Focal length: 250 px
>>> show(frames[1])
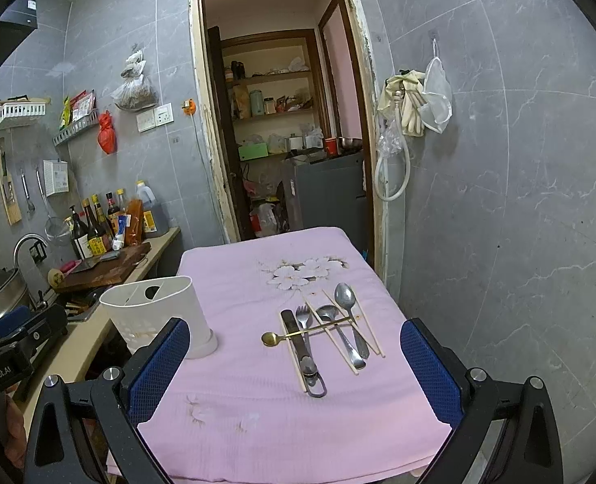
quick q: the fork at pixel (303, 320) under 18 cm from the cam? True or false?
False.
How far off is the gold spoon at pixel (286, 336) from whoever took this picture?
Approx. 38.8 cm.
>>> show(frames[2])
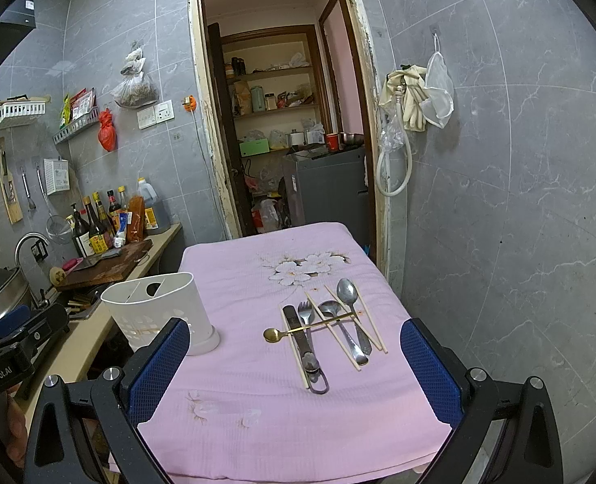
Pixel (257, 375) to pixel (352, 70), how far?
Approx. 178.6 cm.
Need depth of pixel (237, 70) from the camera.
Approx. 182.3 cm.
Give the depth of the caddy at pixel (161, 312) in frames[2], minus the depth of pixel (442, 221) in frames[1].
-53.0 cm.
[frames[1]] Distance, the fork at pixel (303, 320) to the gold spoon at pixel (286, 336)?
Approx. 4.6 cm.
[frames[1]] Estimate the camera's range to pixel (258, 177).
Approx. 219.1 cm.
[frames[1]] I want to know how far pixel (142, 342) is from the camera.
Approx. 33.8 cm.
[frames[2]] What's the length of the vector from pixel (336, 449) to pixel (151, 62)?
Approx. 131.4 cm.
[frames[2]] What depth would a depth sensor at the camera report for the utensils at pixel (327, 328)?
Approx. 38.7 cm.
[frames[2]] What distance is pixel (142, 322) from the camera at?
Approx. 32.3 cm.
